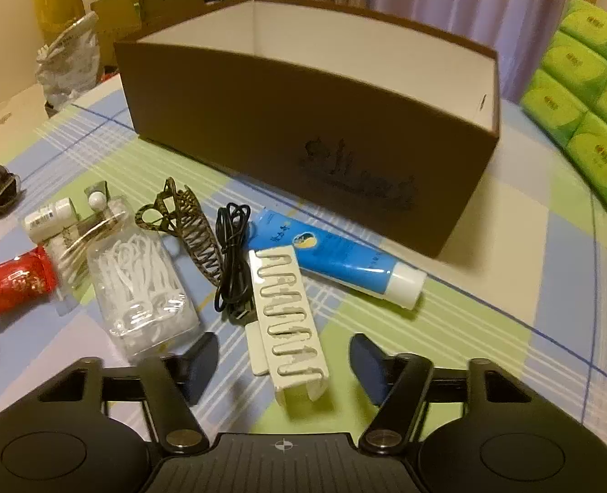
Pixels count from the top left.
Which of the brown cardboard box at (284,135) and the white comb-like holder at (291,322) is the camera farther from? The brown cardboard box.
What's the distance from my viewpoint to the point at (438,51)? A rough figure will do. 13 inches.
How far into the scene is the point at (137,245), counting from the camera? A rough figure will do. 9 inches.
Based on this photo, what's the distance between the brown cardboard box at (284,135) and the white comb-like holder at (291,322)? A rough figure will do. 6 inches.
The point at (402,2) or the point at (168,119): which one is nearer the camera? The point at (168,119).
depth from camera for the point at (456,188)
A rough figure will do. 8 inches.
